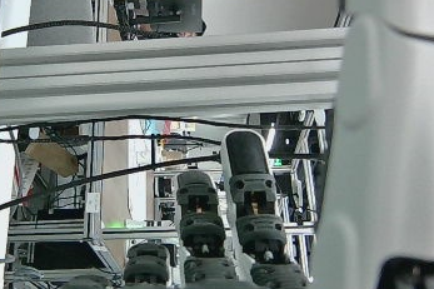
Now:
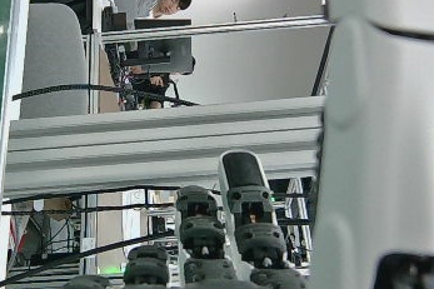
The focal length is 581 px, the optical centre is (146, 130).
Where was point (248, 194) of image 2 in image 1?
moved
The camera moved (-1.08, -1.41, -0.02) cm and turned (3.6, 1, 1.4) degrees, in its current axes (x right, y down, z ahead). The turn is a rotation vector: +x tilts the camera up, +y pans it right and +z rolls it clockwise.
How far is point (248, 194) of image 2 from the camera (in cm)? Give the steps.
Same point in image 1: it moved, so can't triangulate
Depth by eye ≈ 23.1 cm
